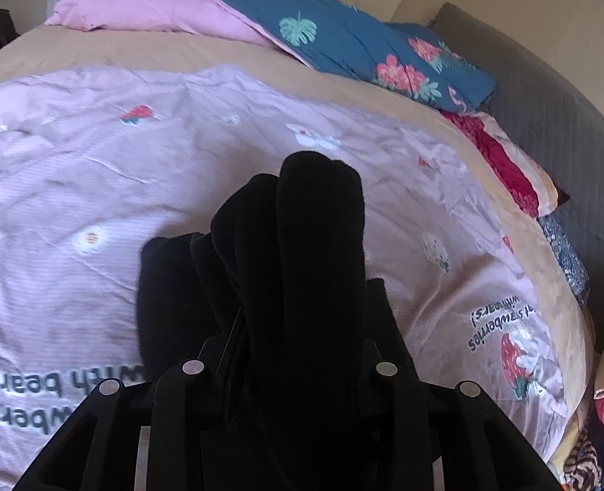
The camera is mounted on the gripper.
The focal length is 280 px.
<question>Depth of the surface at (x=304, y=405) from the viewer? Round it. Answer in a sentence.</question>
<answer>Its depth is about 0.08 meters.</answer>
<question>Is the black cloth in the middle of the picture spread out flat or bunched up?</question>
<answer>The black cloth is bunched up, with folds standing up from the bed.</answer>
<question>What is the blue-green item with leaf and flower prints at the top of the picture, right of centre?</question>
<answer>It is a pillow.</answer>
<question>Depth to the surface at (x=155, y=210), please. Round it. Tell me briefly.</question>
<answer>Estimated at 0.26 meters.</answer>
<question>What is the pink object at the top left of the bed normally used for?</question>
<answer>Resting your head on</answer>
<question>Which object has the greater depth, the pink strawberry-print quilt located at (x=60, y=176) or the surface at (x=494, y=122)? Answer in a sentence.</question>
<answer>The surface at (x=494, y=122) is more distant.</answer>
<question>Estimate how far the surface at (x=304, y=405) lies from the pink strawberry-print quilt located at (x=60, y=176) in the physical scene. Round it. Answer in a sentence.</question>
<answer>The distance is about 0.35 meters.</answer>
